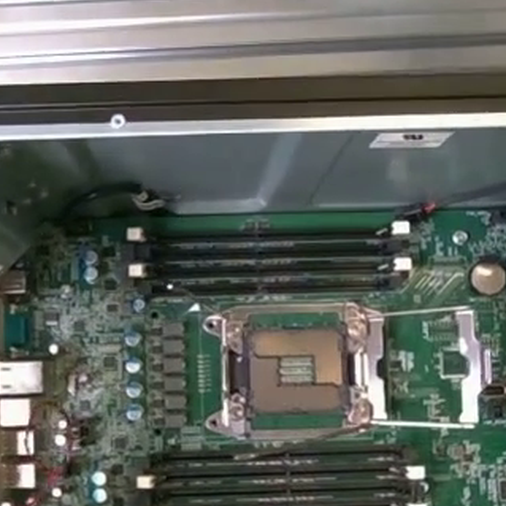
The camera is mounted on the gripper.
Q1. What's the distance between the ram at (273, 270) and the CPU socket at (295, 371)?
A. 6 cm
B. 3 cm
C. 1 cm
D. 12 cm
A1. A

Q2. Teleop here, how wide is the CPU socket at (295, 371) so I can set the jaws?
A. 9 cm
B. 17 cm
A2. A

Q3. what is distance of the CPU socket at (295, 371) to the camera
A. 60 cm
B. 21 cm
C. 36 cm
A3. C

